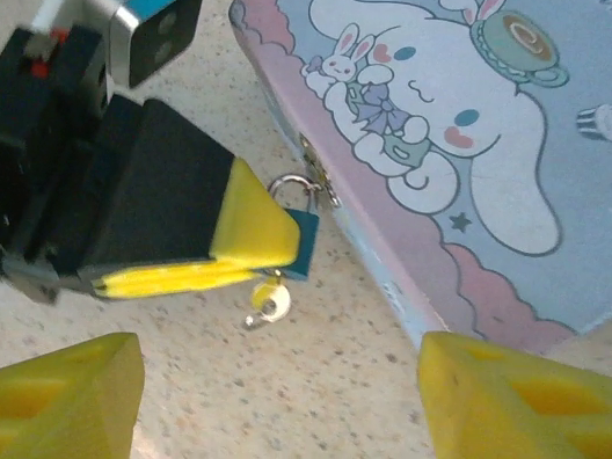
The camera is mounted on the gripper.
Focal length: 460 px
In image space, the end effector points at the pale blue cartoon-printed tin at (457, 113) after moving up.
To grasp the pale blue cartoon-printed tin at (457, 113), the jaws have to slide right.
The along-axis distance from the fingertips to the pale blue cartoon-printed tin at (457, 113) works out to 81 mm.
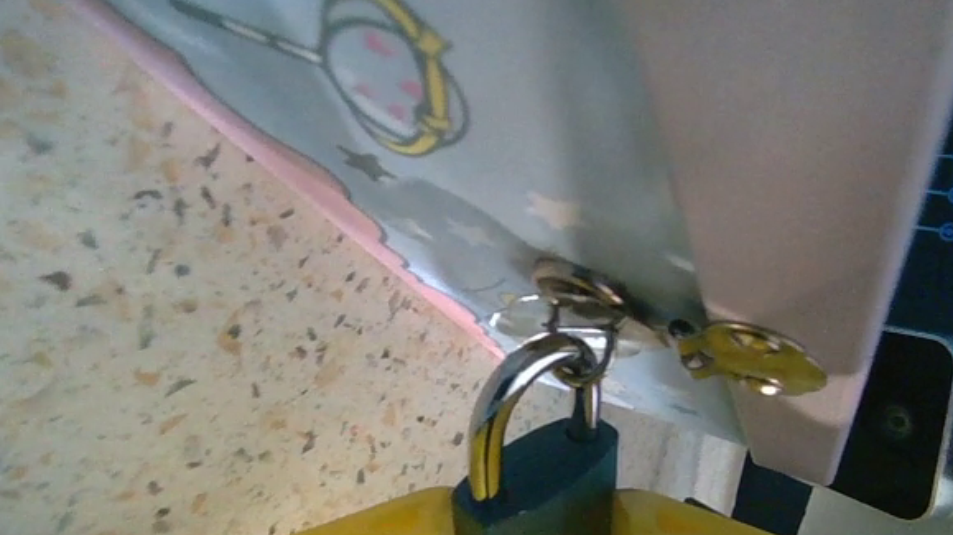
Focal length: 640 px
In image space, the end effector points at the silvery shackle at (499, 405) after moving up.
